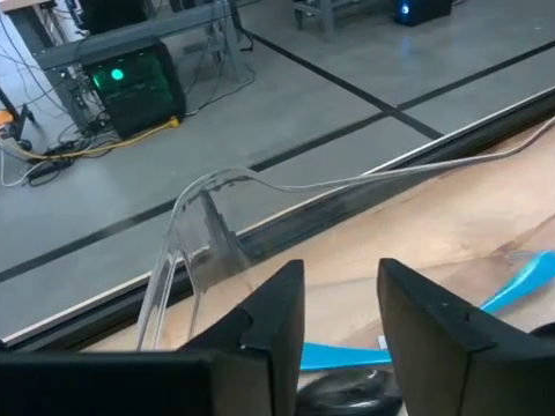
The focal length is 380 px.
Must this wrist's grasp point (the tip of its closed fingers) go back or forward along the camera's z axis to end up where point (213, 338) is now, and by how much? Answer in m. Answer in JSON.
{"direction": "back", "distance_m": 0.045}

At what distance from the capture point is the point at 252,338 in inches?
2.43

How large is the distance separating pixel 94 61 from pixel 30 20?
0.438 m

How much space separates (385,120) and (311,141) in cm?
45.6

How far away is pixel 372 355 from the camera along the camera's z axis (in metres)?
0.218

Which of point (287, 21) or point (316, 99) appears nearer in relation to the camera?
point (316, 99)

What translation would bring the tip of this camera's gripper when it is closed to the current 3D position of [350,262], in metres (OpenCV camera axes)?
(0.036, 0.022, 0.176)

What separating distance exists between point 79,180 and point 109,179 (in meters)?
0.216

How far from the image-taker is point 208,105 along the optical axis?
281.7cm

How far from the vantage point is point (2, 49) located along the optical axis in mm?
2624

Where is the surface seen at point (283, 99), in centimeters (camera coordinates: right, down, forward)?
(5.1, -76.0, 264.9)

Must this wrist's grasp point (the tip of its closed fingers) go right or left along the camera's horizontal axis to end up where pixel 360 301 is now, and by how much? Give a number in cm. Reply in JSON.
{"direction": "right", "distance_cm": 3.7}

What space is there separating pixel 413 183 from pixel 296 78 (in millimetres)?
2739

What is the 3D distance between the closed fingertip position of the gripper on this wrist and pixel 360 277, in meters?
0.171

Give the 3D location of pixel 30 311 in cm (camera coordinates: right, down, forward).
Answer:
(-99.6, 42.1, 160.2)

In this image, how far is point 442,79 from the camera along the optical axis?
7.940 ft

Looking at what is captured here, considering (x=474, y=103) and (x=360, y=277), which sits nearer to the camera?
(x=360, y=277)

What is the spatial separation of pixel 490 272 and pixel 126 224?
189.1cm

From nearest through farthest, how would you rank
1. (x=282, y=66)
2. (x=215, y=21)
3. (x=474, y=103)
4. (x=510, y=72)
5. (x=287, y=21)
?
(x=474, y=103), (x=510, y=72), (x=215, y=21), (x=282, y=66), (x=287, y=21)

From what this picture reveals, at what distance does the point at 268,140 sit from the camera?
2248 millimetres

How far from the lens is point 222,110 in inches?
106.22

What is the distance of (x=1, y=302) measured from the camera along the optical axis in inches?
66.10

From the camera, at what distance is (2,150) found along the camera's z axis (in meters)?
2.779

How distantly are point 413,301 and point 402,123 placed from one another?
219.1 cm

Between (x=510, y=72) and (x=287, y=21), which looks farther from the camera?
(x=287, y=21)

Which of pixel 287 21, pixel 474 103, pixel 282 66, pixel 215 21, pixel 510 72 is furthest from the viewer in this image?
pixel 287 21

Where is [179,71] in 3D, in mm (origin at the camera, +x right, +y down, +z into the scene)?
(-789, -1119, 3148)
